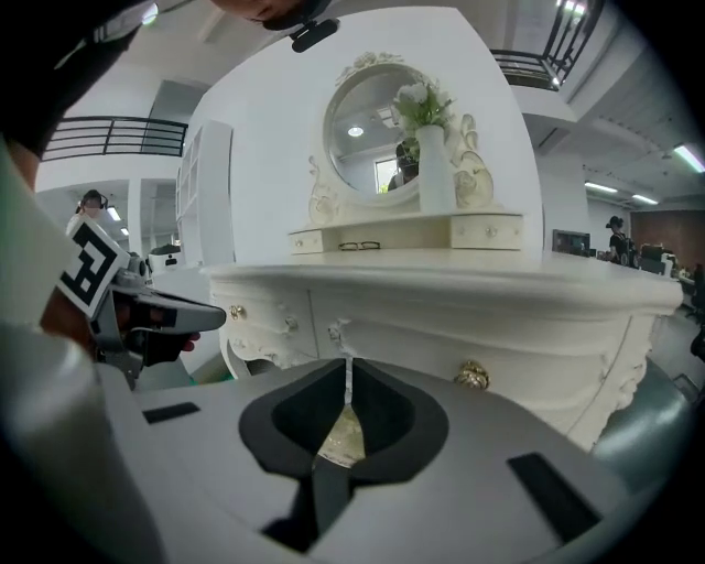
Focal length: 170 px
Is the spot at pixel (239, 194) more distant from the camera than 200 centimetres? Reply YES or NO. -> NO
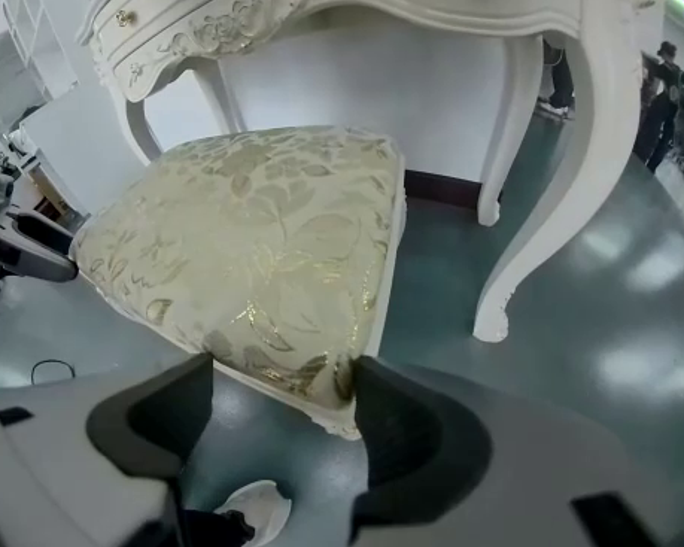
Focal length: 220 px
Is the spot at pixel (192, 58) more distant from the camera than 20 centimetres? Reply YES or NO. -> YES
